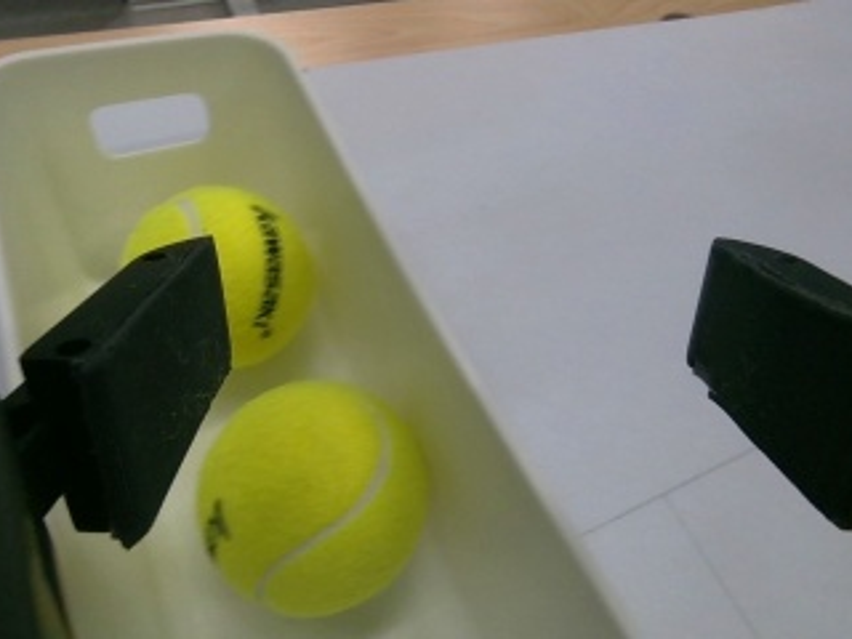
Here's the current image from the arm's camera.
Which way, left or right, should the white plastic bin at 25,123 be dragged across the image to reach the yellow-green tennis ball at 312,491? Right.
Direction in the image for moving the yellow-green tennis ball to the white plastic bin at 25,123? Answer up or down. Up.
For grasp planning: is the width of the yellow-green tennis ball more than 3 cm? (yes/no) Yes.
